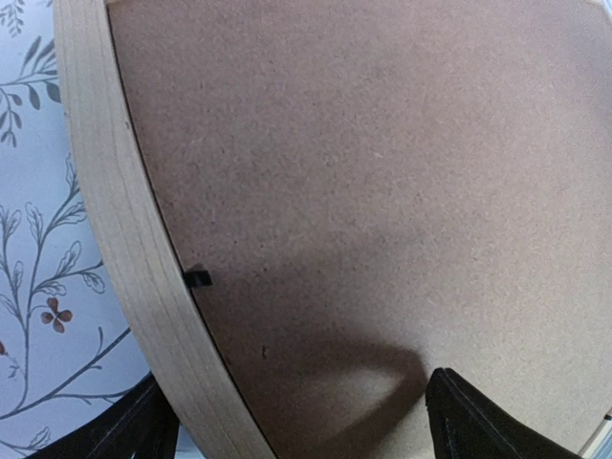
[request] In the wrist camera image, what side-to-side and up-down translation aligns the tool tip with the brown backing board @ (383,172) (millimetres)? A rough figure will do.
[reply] Just 25 millimeters to the right and 59 millimeters up.
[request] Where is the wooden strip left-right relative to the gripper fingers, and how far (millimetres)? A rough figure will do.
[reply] It comes to 33 millimeters to the left.
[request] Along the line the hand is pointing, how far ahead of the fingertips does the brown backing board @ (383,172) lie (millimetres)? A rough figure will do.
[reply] 36 millimeters along the approach axis.
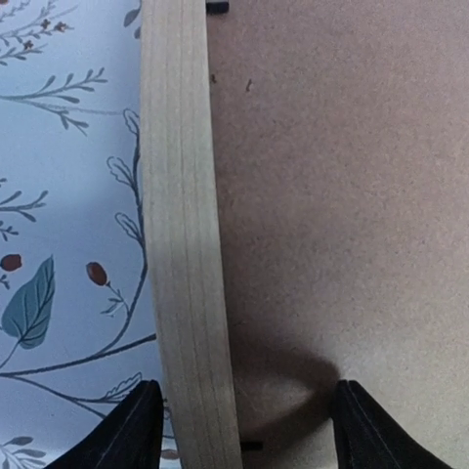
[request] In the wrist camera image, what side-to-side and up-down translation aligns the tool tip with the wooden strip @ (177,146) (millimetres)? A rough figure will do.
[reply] Just 17 millimeters to the left and 72 millimeters up.
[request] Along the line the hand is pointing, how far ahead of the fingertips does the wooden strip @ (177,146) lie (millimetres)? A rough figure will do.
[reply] 16 millimeters along the approach axis.
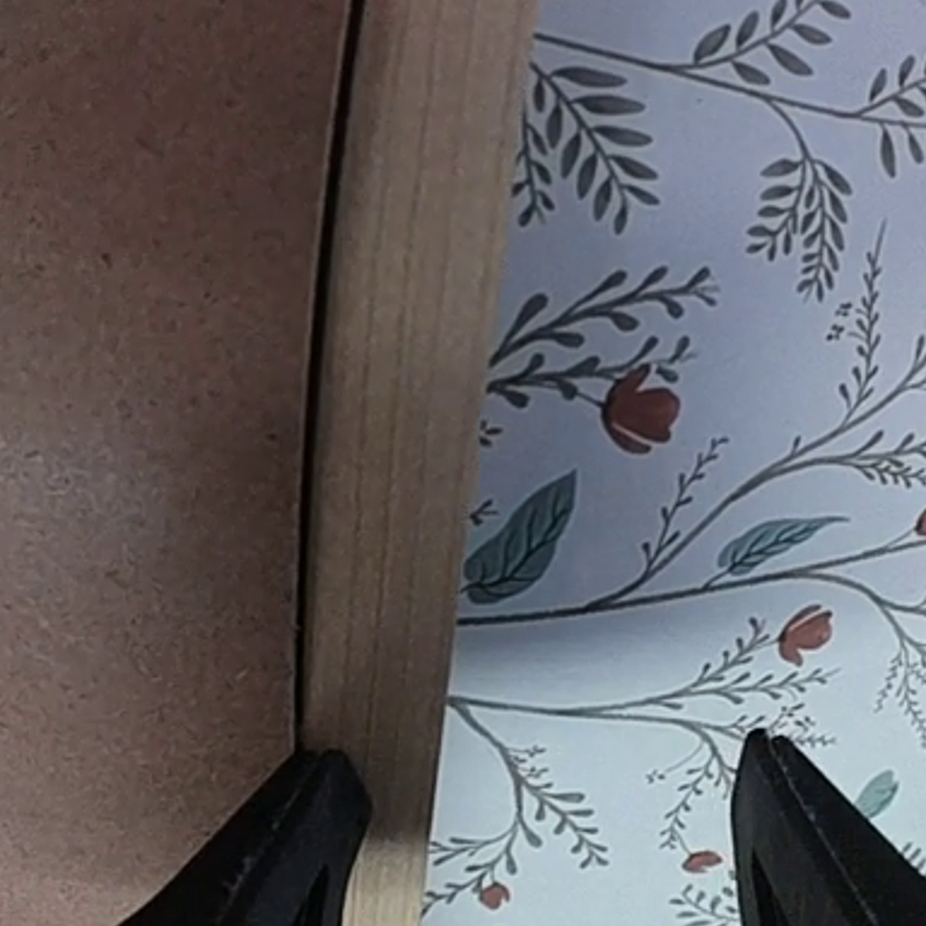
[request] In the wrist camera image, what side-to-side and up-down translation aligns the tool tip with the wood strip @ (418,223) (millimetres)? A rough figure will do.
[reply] Just 12 millimeters to the left and 65 millimeters up.
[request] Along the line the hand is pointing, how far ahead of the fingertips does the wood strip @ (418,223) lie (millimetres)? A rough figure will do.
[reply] 17 millimeters along the approach axis.
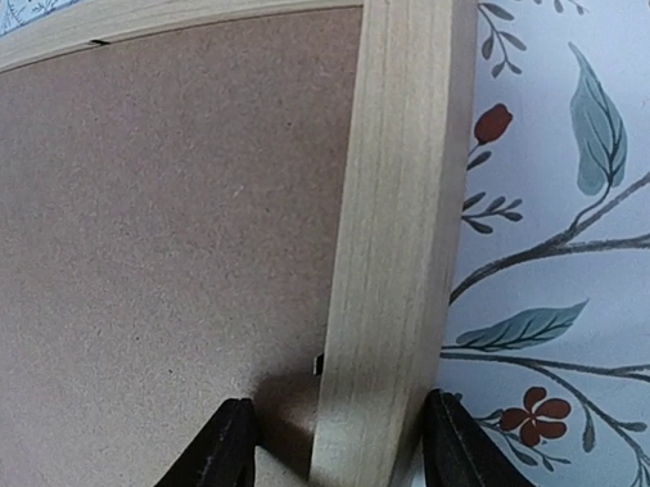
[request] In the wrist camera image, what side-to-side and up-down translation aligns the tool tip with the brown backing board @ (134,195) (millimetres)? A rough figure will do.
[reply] Just 61 millimeters to the left and 34 millimeters up.
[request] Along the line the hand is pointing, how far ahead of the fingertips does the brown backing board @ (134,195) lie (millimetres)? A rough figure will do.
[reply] 50 millimeters along the approach axis.
